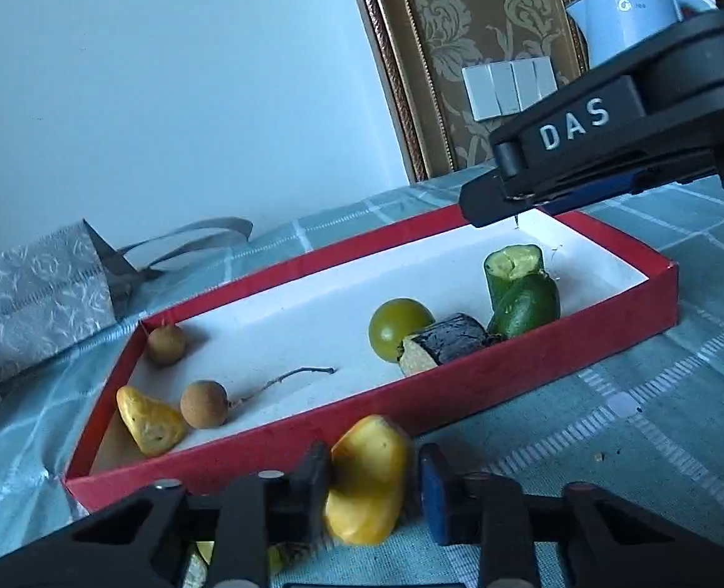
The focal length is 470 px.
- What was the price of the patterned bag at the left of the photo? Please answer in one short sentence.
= The photo cannot show what the bag cost.
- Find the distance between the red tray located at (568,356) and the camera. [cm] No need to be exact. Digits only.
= 19
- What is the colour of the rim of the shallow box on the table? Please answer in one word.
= Red
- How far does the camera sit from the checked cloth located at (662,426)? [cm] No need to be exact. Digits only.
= 15
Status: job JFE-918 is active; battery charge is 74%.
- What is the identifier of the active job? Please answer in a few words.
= JFE-918
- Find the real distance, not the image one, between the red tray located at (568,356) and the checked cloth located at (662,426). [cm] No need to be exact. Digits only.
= 5
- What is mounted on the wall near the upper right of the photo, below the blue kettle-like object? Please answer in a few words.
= A panel of white switches
